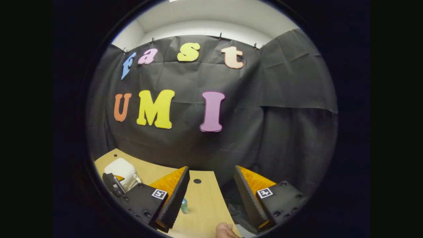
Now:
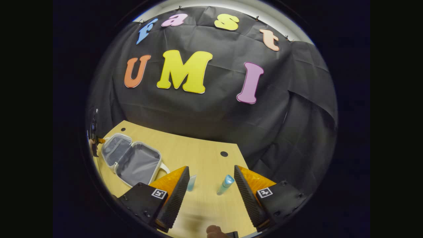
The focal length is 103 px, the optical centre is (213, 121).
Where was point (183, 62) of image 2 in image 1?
[153, 102]
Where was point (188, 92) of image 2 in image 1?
[159, 128]
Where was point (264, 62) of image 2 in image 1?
[226, 85]
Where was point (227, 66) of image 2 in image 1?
[188, 100]
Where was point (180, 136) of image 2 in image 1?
[160, 165]
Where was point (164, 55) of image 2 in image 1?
[139, 94]
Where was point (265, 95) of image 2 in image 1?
[234, 119]
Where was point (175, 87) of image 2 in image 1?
[150, 124]
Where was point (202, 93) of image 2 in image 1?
[169, 128]
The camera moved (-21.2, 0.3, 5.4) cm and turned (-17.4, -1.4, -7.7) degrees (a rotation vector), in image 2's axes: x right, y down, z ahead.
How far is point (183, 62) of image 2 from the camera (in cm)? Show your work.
Match in image 1: (153, 102)
Lens distortion: too large to triangulate
Estimated depth ≈ 56.3 cm
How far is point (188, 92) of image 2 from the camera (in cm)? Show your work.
Match in image 1: (159, 128)
Lens distortion: too large to triangulate
Estimated depth ≈ 63.6 cm
